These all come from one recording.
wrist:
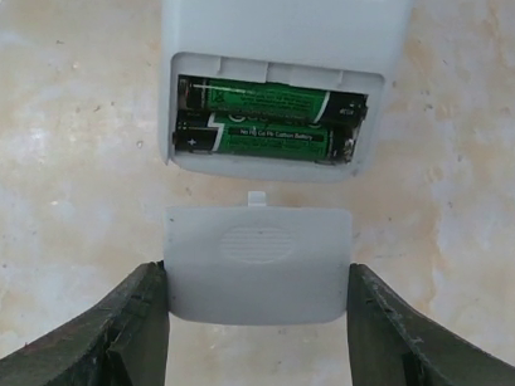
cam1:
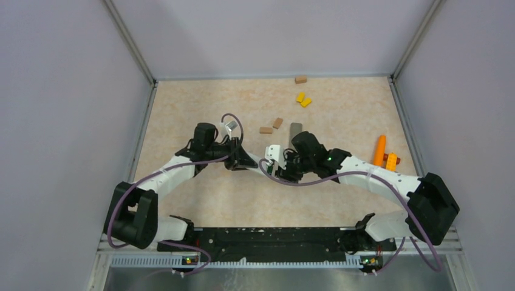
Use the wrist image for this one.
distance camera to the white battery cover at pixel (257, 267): 14.3 cm.
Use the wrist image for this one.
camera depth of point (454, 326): 25.6 cm.
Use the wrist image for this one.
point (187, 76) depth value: 12.5 cm.
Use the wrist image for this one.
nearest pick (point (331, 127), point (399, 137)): Point (331, 127).
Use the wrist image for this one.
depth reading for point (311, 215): 14.0 cm.
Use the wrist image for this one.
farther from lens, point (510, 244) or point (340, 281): Point (510, 244).
